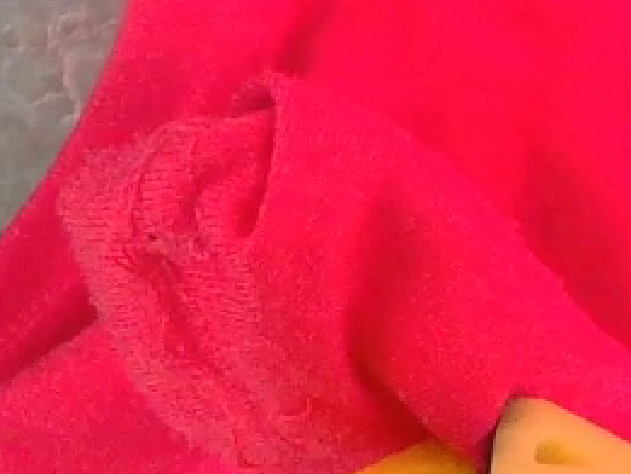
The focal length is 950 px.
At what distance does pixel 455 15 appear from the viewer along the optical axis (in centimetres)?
15.9

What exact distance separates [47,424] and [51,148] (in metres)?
0.074

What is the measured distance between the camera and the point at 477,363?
0.306 ft

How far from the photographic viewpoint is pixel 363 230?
0.341ft

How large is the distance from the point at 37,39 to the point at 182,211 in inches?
3.99

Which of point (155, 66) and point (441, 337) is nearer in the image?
point (441, 337)

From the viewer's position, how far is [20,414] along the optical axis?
140 millimetres

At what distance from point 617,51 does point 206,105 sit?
7.1cm

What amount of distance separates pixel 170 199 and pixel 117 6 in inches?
3.74

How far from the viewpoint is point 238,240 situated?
105 mm

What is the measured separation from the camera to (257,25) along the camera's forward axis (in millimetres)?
159

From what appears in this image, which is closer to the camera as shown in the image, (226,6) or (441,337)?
(441,337)

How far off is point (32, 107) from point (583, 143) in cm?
10.9

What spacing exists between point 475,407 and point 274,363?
0.024 meters

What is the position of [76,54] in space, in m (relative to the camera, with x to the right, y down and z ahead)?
(-0.047, -0.036, 0.194)

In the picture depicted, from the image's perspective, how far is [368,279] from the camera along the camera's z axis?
0.101 m

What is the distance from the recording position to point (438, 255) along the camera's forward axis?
0.332ft

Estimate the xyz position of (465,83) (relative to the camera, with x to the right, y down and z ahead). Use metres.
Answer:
(0.025, -0.026, 0.159)

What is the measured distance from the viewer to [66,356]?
140mm

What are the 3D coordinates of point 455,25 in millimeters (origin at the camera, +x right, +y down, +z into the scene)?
(24, -36, 159)
